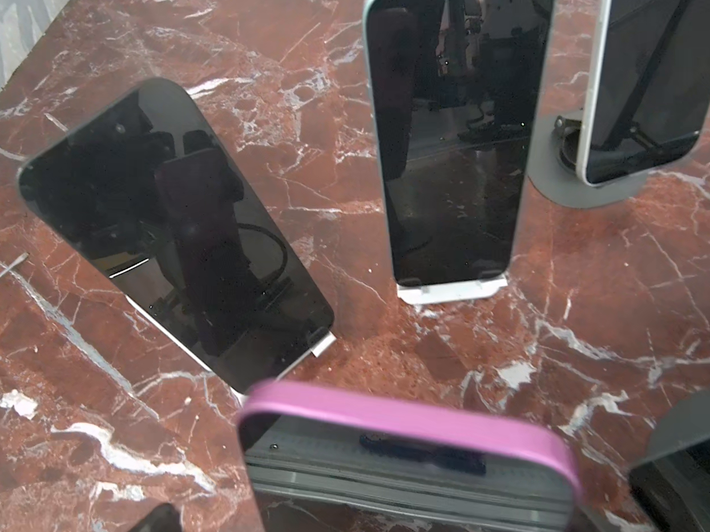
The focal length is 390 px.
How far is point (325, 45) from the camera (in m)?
0.361
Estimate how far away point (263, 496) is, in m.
0.082
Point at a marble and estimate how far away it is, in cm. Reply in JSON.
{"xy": [64, 424], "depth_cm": 25.9}
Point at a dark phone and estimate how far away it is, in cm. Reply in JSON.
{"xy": [140, 189], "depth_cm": 15.7}
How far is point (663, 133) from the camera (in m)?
0.216
